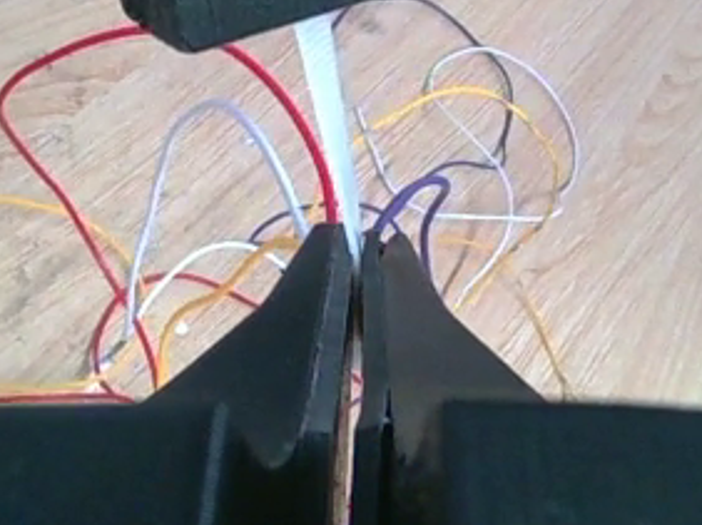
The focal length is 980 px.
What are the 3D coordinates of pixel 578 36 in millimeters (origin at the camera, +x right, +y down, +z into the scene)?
(131, -131, 550)

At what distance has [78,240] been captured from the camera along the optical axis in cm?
37.4

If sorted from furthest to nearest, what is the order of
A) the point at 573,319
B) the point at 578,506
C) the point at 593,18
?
the point at 593,18, the point at 573,319, the point at 578,506

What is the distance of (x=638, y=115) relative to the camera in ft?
1.788

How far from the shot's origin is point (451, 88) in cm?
49.0

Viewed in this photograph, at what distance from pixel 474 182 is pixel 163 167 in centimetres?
15.4

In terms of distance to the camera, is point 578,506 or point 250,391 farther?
point 250,391

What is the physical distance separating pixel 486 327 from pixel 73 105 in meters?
0.203

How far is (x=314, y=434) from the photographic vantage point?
0.232 ft

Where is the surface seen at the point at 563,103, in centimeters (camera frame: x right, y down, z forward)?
(11.5, -8.7, 52.2)

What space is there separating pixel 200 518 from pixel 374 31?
46.6cm

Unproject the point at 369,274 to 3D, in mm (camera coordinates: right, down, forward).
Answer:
(2, 1, 120)

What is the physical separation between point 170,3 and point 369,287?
0.044 metres

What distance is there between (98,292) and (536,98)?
0.859 ft

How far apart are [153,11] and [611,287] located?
0.426 meters

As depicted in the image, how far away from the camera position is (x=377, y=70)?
472 mm

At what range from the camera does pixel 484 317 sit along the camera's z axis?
444mm

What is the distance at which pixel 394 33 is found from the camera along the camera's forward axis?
0.488 metres

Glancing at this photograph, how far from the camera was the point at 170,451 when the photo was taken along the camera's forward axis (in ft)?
0.112

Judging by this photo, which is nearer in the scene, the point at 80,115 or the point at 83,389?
the point at 83,389

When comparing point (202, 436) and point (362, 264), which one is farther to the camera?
point (362, 264)

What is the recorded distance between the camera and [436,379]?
8.8cm

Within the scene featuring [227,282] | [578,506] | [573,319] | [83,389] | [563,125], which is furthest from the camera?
[563,125]
